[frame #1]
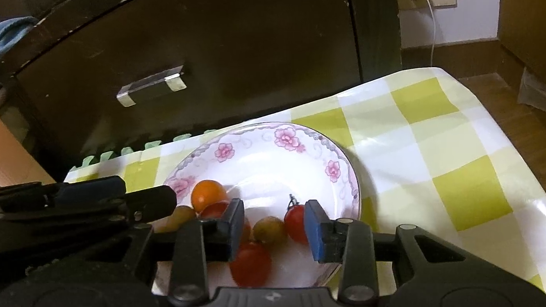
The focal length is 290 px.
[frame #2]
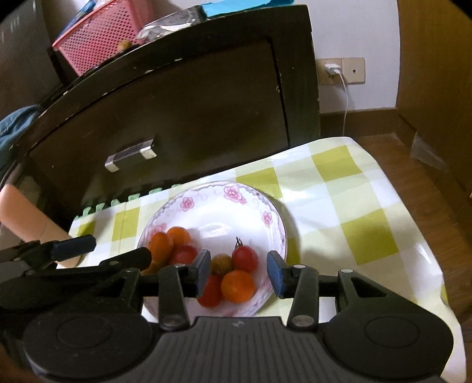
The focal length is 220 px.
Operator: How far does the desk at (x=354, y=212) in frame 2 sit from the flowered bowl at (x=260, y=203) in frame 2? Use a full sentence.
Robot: The 3D distance between the flowered bowl at (x=260, y=203) in frame 2 and the desk at (x=354, y=212) in frame 2 comes to 113 mm.
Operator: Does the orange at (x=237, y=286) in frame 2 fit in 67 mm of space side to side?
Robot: yes
